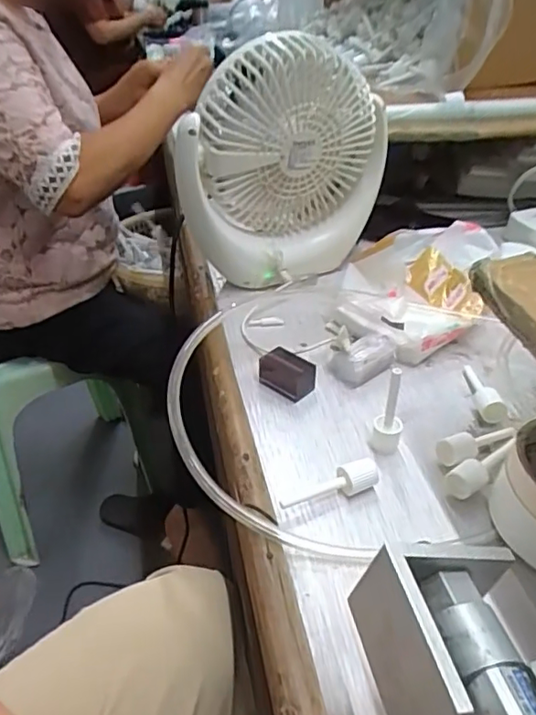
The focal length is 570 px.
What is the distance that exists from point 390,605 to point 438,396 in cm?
25.4

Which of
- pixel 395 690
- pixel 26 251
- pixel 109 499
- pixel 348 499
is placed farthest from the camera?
pixel 109 499

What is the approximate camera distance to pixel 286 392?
0.429 meters

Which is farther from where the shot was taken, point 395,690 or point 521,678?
point 395,690

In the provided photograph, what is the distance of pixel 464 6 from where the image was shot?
675 mm

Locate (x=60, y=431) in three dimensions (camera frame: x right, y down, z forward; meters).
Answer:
(-0.512, 0.182, 1.400)

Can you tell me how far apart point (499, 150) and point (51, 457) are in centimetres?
113.0

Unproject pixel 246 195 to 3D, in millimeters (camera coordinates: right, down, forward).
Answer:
(-20, -149, 521)

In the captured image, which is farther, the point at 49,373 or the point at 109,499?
the point at 109,499

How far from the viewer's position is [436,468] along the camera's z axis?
374 mm

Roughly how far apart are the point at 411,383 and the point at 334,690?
241 mm

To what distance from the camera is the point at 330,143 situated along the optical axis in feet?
1.663

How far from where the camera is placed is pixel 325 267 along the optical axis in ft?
1.900

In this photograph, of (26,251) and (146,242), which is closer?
(26,251)

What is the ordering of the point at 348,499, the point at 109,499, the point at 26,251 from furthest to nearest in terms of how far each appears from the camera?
1. the point at 109,499
2. the point at 26,251
3. the point at 348,499

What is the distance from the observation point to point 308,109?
18.74 inches

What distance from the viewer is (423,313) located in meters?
0.466

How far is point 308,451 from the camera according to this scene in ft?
1.247

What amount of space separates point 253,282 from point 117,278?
0.452m

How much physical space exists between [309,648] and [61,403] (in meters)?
1.266

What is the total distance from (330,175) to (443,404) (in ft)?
0.803

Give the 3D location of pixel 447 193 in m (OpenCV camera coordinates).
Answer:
(0.247, -0.226, 0.779)

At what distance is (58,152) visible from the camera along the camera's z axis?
637mm
